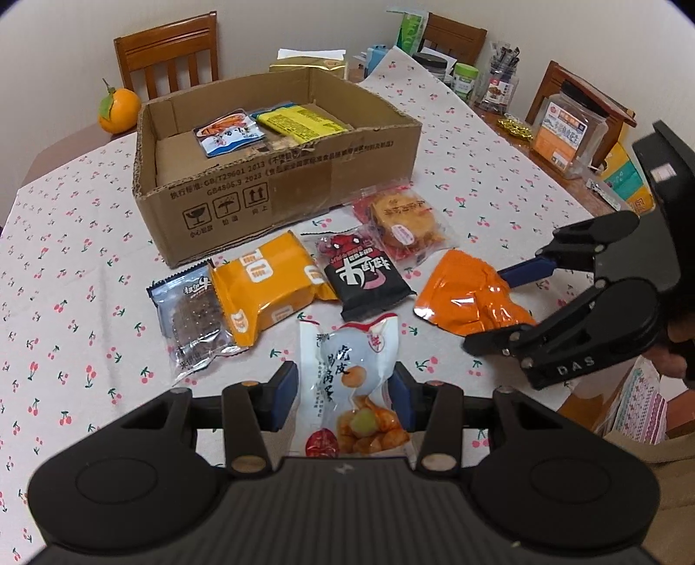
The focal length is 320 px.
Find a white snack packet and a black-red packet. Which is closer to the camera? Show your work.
White snack packet: at (350, 383), depth: about 14.1 cm
Black-red packet: at (365, 274), depth: about 22.6 cm
Comparison: 14.1 < 22.6
Closer to the camera: white snack packet
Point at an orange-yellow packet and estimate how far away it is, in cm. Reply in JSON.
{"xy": [269, 287], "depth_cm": 20.8}
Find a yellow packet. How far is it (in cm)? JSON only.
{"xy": [300, 124], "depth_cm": 33.7}
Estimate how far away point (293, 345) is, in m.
0.213
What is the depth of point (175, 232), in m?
0.216
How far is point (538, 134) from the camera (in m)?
0.409
